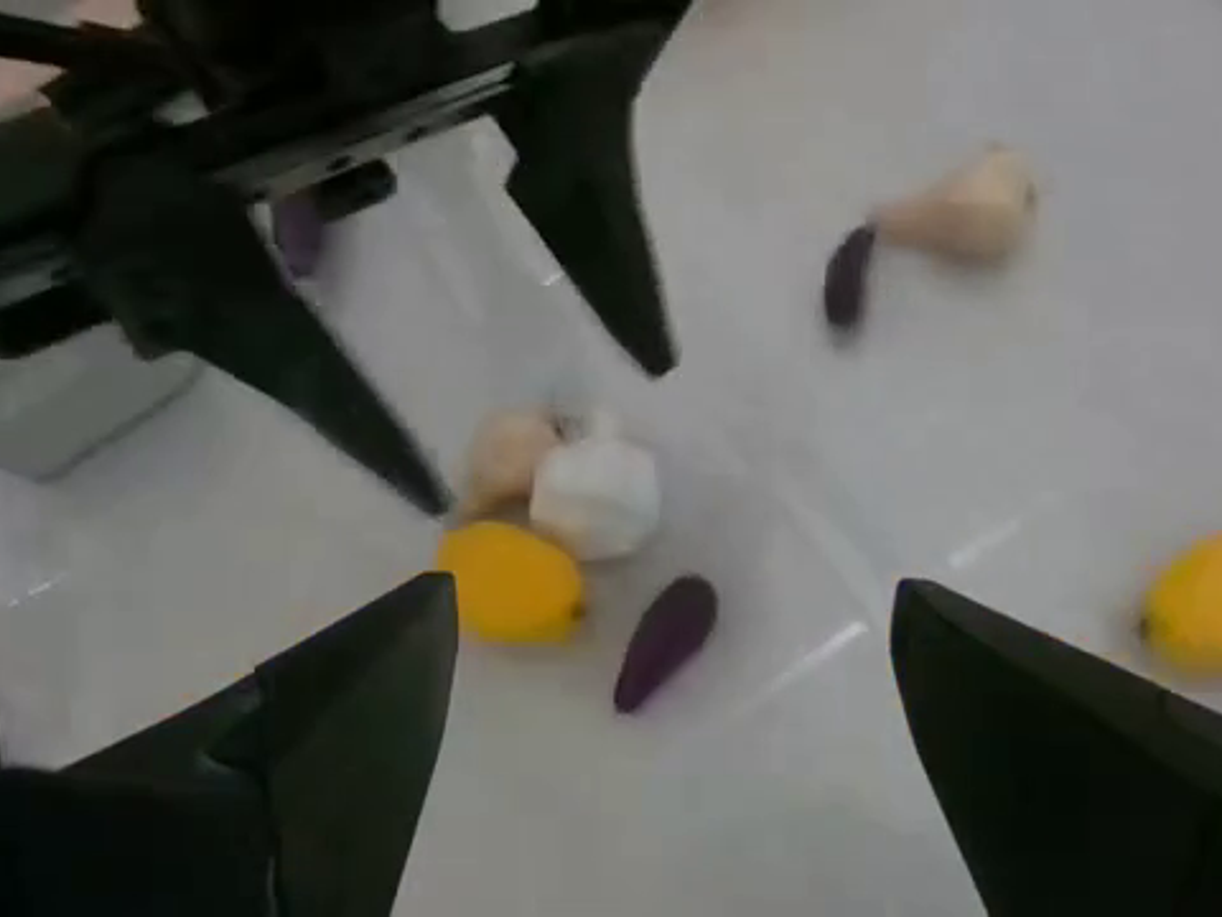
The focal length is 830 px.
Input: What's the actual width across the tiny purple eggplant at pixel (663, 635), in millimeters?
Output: 24
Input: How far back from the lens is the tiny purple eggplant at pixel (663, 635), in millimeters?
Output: 321
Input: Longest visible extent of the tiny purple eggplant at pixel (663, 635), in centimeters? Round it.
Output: 6
